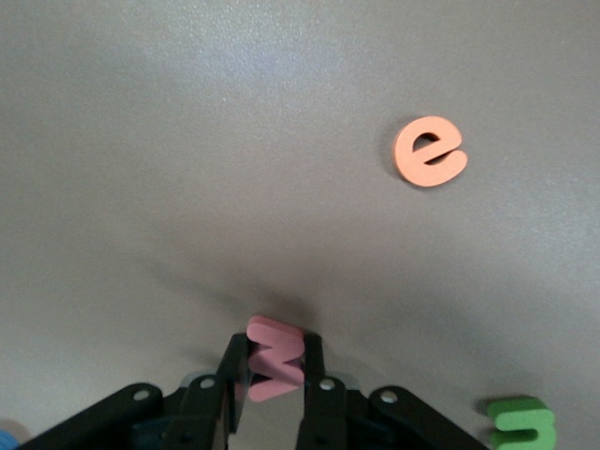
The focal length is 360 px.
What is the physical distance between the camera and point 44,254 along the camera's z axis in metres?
0.16

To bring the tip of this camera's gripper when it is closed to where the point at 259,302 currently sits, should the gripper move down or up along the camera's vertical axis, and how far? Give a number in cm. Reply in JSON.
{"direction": "up", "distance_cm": 2.7}

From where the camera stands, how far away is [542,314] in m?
0.15

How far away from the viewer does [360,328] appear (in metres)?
0.15

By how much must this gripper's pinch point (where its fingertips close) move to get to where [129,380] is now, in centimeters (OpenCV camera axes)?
(-6.8, 1.1, 0.1)

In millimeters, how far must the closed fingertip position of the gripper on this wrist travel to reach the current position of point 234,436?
43

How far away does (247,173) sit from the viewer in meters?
0.15

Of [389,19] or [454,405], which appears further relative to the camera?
[454,405]

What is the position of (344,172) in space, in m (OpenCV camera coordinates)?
(0.017, -0.021, 0.144)

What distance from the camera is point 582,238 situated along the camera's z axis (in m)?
0.14

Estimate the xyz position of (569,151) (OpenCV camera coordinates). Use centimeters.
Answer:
(10.3, -2.9, 13.8)

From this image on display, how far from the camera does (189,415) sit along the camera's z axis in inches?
3.89

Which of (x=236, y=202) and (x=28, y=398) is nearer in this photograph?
(x=236, y=202)

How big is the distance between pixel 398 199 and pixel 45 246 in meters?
0.15

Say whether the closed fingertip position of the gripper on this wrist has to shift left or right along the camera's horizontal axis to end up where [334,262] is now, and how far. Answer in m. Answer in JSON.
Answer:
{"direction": "right", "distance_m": 0.024}

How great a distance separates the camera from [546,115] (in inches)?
5.38

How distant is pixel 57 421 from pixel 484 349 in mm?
199

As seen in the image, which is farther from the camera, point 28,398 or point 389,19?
point 28,398

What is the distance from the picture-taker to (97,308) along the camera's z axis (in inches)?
6.30

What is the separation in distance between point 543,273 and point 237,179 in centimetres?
13.0

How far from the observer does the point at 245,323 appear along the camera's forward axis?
0.515 feet

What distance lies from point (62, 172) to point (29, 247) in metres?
0.04

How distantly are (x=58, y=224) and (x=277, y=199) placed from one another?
0.10 m

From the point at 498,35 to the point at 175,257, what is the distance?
6.03 inches

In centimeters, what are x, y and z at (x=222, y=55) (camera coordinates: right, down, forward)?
(-3.1, -6.6, 14.0)
